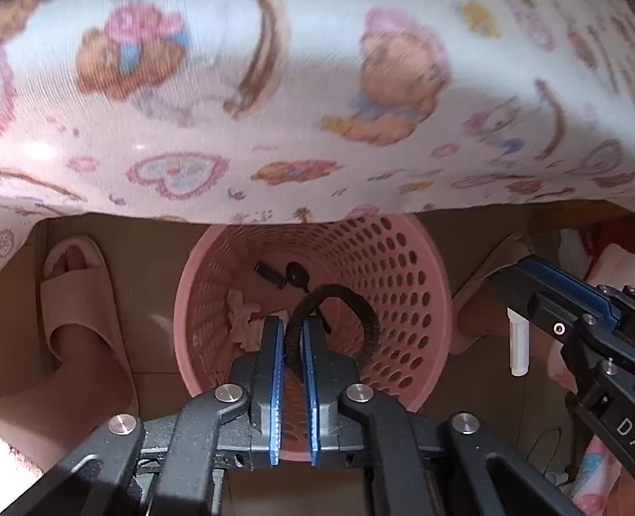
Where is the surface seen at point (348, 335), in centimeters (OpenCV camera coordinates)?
(4.1, 10.3, 45.2)

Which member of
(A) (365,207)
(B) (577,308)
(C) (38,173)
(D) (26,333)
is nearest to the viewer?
(C) (38,173)

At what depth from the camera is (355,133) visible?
0.083 m

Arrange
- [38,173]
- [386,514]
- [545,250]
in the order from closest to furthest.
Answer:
[386,514] → [38,173] → [545,250]

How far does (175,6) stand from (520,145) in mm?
106

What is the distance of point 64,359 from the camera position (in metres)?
0.314

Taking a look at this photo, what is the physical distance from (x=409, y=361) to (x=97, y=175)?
0.320m

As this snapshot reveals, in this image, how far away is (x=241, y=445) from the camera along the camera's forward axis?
2.70 inches

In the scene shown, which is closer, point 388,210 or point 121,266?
point 388,210

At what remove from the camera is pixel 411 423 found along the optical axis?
0.239 ft

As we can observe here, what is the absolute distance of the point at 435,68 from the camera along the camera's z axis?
6.9 cm

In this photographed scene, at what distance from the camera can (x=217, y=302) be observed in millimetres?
392

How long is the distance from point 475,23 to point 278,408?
0.387 ft

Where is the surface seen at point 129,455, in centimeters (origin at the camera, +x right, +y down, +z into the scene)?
(-3.8, 4.2, 5.5)

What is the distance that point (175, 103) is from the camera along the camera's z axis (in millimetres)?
62

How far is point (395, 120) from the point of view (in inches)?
3.11

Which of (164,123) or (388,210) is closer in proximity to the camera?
(164,123)

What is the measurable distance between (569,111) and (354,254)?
33.4 centimetres

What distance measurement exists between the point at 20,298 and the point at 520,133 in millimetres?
485

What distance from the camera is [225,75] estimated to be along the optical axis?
59 millimetres

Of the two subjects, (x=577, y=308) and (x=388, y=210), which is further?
(x=388, y=210)

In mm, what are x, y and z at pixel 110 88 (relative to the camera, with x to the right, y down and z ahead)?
(-41, -33, 53)

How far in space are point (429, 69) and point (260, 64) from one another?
0.128 feet
